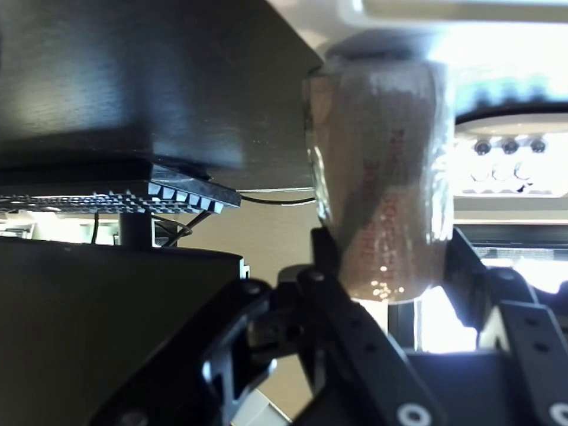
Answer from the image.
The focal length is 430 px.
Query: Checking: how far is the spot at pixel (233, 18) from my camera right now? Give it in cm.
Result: 13.2 cm.
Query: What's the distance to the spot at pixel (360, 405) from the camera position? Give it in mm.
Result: 73 mm.
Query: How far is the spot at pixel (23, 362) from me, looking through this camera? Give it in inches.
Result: 25.4 in.
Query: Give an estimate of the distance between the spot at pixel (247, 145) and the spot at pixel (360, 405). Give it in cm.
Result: 27.6 cm.
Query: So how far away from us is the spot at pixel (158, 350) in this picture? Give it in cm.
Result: 9.6 cm.
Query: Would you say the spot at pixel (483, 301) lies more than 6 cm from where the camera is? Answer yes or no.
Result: Yes.
